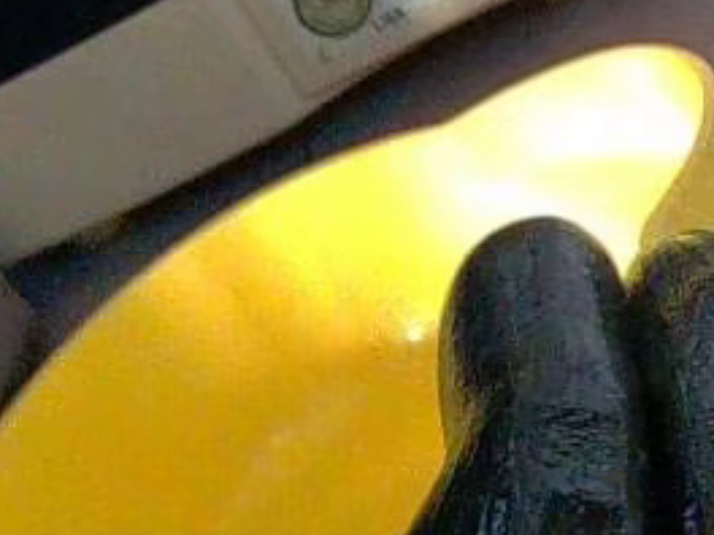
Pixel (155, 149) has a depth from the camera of 28.9 centimeters.
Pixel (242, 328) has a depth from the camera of 20.1 centimeters.
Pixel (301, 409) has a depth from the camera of 20.3 centimeters.
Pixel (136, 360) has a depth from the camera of 19.6 centimeters.
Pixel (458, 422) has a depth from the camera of 7.6 centimeters.
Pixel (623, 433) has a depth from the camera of 6.8 centimeters.
